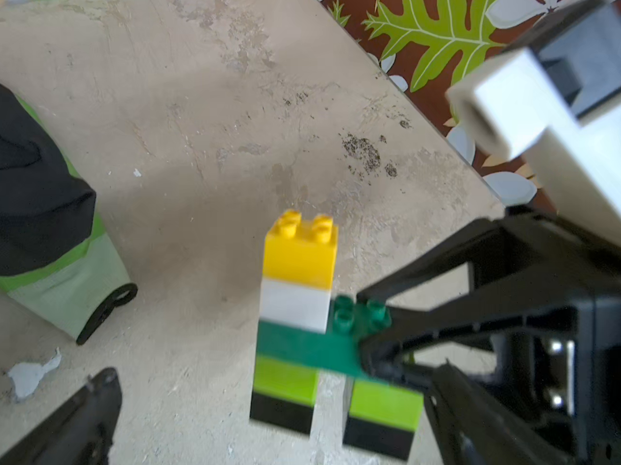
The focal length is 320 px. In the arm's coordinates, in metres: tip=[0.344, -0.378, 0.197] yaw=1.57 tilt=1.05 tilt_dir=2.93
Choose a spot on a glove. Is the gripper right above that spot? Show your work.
Glove: pixel (6, 201)
Where the gripper would land: (199, 402)
Gap right in the image ~ -0.160 m
Gap up in the image ~ 0.121 m
Image right, in the arm's axes = (cos(yaw), sin(yaw)) = (cos(1.57), sin(1.57)) = (0.001, 1.000)
Image up, in the arm's axes = (-sin(yaw), cos(yaw)) = (-1.000, 0.001)
Move = gap right * image right + gap up * image up = -0.160 * (0.001, 1.000) + 0.121 * (-1.000, 0.001) = (-0.121, -0.160) m
Target = tip + move = (0.344, -0.378) + (-0.121, -0.160) = (0.223, -0.538) m
Length of the move = sqrt((-0.121)**2 + (-0.160)**2) = 0.201 m
Lined up (within 0.02 m)? 0.201 >= 0.02, so no
